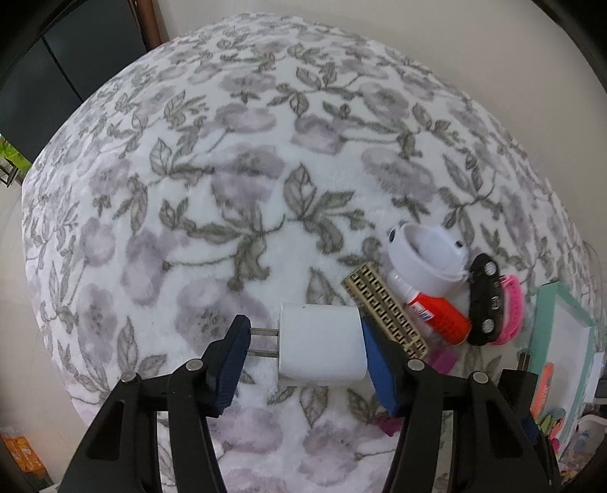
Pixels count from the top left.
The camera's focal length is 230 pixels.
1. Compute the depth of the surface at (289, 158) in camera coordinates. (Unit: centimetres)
18.4
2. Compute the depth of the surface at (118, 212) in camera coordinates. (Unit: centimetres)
16.7
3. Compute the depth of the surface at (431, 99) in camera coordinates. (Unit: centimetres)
22.4
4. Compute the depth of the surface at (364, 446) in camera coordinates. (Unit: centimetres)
12.9
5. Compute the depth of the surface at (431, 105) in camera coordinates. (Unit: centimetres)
22.0
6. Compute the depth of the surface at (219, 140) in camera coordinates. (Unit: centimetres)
18.8
